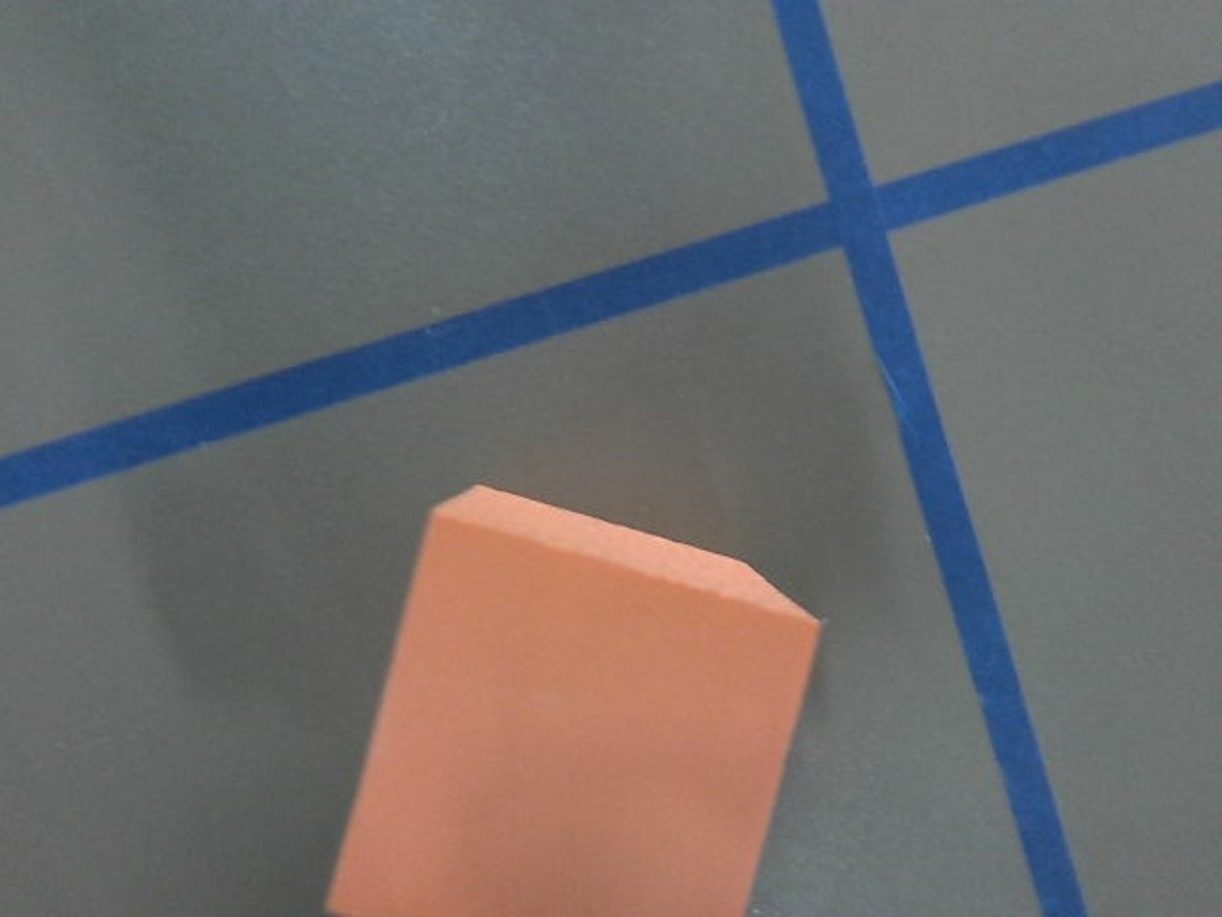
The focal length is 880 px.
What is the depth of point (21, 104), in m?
0.18
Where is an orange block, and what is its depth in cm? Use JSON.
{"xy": [596, 686], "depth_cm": 12.7}
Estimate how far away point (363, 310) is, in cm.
19.1
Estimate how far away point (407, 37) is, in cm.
18.9
